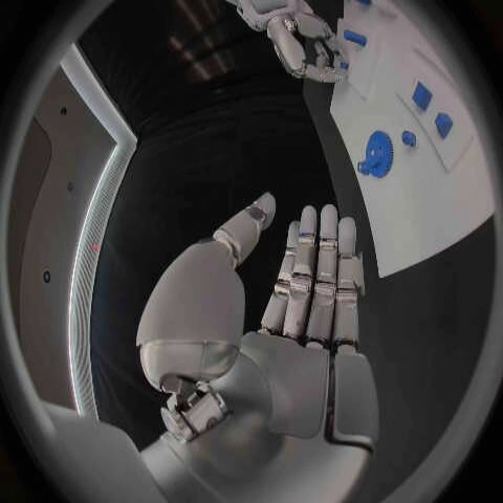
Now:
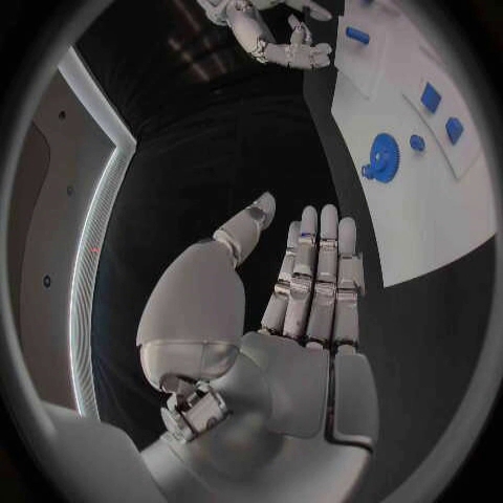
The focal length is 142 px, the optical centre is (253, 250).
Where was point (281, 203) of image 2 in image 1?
[280, 202]
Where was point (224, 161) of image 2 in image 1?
[224, 160]
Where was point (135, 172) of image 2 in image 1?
[135, 170]
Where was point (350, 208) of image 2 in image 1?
[350, 207]
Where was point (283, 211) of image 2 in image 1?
[282, 210]
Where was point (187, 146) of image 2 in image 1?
[187, 145]
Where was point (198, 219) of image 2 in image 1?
[198, 217]
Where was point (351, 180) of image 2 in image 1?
[350, 180]
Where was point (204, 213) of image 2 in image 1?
[204, 211]
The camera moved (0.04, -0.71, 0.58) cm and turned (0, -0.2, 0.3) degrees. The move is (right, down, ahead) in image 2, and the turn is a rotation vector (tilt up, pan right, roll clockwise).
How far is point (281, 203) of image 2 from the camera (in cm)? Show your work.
Match in image 1: (280, 202)
Lens distortion: too large to triangulate
Depth by eye ≈ 67.7 cm
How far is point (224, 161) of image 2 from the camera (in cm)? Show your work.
Match in image 1: (224, 160)
Lens distortion: too large to triangulate
Depth by eye ≈ 78.6 cm
